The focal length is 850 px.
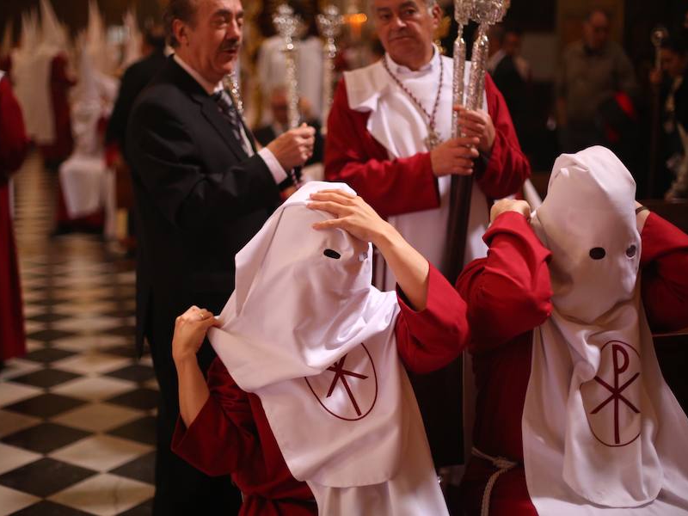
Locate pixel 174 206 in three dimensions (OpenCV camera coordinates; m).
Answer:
(-0.51, -0.15, 2.55)

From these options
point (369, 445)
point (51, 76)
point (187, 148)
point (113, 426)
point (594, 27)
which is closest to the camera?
point (369, 445)

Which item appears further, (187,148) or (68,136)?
(68,136)

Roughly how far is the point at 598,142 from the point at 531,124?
891 millimetres

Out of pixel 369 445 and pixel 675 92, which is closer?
pixel 369 445

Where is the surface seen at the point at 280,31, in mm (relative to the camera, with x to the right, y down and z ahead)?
(-243, -870, 3273)

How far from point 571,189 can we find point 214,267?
1244 millimetres

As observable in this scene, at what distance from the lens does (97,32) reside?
1123 centimetres

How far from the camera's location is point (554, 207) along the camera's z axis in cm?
188

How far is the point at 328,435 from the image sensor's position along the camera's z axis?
1750 mm

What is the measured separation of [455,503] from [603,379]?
1.81 ft

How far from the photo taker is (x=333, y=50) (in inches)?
156

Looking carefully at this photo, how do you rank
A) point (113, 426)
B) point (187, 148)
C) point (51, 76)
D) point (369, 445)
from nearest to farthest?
1. point (369, 445)
2. point (187, 148)
3. point (113, 426)
4. point (51, 76)

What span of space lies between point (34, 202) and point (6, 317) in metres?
7.35

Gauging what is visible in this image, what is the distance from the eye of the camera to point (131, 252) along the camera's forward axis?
8.08m

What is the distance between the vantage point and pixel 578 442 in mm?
1813

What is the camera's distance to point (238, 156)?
2.76m

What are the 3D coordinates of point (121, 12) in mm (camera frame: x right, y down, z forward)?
(-4864, -5372, 18624)

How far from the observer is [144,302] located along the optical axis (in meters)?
2.71

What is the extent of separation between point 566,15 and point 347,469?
6.59 meters

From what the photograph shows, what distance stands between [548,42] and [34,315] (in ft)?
16.4

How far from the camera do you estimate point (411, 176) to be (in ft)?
8.27

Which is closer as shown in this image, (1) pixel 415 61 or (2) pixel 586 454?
(2) pixel 586 454
